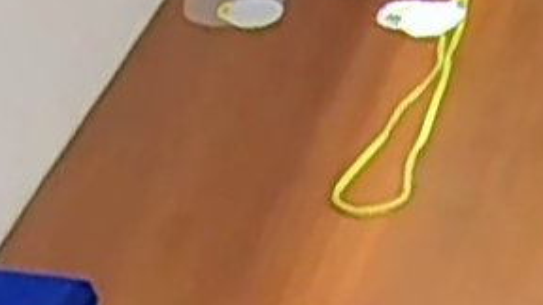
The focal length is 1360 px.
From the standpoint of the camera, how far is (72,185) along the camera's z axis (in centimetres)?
108.9

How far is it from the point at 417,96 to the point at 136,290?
0.979 ft

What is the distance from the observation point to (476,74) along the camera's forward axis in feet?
3.712

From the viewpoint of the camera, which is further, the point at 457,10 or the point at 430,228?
the point at 457,10

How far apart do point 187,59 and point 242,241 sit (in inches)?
10.98

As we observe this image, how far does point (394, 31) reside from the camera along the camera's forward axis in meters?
1.213

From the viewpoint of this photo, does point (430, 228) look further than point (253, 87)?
No

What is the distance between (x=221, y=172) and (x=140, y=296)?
0.139 metres

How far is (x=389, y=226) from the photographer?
3.248 feet

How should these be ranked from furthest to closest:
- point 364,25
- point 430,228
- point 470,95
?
point 364,25 → point 470,95 → point 430,228

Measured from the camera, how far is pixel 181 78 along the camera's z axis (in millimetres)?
1214

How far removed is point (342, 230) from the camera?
1.005m

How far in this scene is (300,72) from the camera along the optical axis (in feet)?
3.917

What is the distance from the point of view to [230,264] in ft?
3.284

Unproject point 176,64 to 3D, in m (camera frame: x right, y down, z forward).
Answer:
(-0.087, -0.080, 1.240)

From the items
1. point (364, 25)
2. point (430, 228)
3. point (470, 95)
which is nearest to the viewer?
point (430, 228)

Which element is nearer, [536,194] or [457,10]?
[536,194]

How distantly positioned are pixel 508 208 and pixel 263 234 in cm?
18.4

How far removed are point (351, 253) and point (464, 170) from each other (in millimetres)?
116

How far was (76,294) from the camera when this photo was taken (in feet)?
3.160

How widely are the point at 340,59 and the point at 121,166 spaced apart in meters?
0.225

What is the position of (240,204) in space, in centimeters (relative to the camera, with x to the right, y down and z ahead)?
(-2.4, 4.0, 104.8)

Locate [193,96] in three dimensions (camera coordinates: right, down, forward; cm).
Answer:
(-6.8, -4.8, 118.1)
